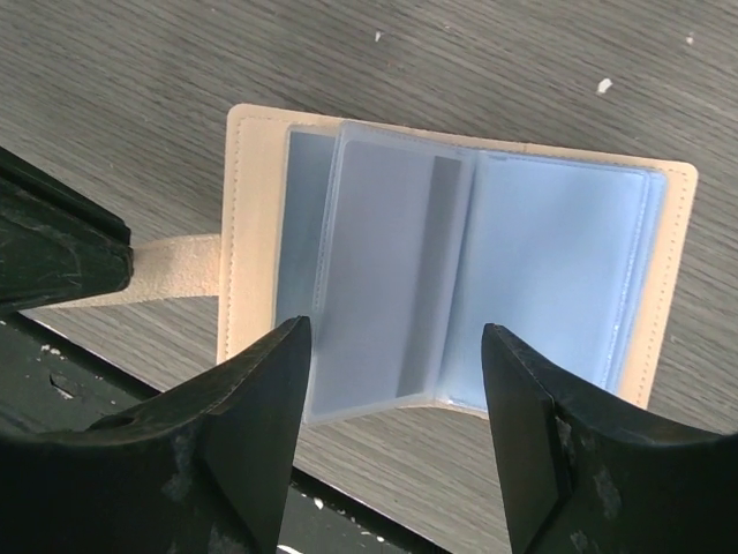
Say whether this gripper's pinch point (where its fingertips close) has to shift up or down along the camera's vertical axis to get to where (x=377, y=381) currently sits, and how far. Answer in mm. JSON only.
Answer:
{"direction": "down", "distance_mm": 19}

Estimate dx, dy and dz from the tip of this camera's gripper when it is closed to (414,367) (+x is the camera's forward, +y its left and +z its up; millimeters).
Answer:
(36, -10, -16)

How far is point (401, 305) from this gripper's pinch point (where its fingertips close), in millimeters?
26

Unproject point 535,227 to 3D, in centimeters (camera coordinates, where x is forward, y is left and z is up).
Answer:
(17.3, -5.9, 1.7)

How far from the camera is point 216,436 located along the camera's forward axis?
78 millimetres

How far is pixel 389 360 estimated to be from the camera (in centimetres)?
17.7

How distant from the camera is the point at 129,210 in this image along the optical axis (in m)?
0.213

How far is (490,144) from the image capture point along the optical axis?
0.175m

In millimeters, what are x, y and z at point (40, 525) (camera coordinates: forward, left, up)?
(47, 30, -22)

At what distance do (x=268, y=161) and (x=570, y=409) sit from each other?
116 mm

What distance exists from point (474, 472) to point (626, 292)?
0.094 meters

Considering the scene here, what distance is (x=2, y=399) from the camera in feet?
0.811

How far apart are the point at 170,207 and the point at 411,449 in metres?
0.140

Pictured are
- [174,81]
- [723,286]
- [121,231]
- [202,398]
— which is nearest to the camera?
[202,398]

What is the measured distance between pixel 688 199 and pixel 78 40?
0.780 feet

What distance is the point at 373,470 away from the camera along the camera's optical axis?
0.692 ft

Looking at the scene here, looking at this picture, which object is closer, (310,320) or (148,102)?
(310,320)

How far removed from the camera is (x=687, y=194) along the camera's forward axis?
0.163 m

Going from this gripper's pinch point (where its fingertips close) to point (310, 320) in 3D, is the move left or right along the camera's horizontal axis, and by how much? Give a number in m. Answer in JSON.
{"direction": "left", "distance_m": 0.024}

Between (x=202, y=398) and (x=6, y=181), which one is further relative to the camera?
(x=6, y=181)

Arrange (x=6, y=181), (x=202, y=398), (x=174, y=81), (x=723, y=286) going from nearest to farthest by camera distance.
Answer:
(x=202, y=398) → (x=6, y=181) → (x=723, y=286) → (x=174, y=81)

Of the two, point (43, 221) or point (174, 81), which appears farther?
point (174, 81)

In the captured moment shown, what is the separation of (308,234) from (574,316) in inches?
3.91

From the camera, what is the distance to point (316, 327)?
15.6cm

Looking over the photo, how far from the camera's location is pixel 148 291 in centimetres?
15.4

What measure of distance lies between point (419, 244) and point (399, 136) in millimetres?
36

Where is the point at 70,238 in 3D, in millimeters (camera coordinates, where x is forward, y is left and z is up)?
(125, 72, 9)
